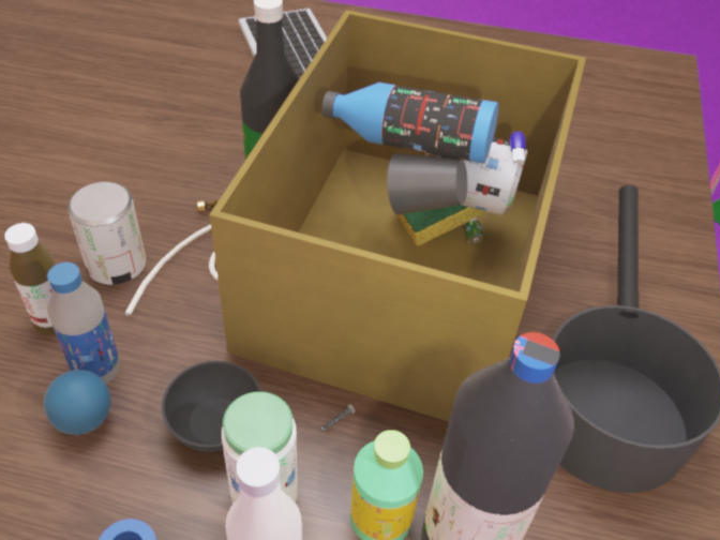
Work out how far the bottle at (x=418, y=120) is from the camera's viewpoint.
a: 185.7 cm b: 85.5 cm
b
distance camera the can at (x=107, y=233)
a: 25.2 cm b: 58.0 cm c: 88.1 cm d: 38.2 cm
c
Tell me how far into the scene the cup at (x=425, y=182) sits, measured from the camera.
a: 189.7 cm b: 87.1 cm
b
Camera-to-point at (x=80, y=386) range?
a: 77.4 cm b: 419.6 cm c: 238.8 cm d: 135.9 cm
a
